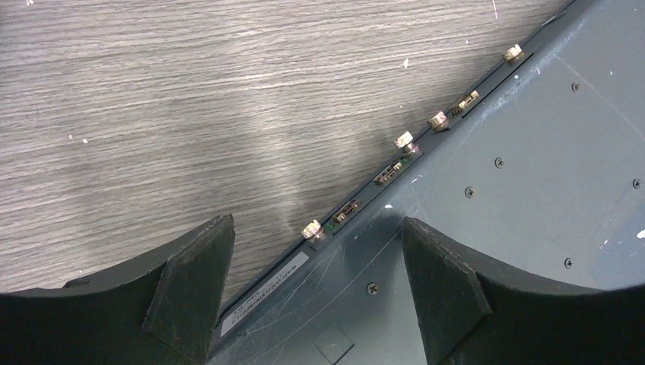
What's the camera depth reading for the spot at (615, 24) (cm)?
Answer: 19.6
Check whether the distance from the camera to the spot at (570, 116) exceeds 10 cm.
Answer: yes
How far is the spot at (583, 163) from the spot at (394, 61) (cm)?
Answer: 12.3
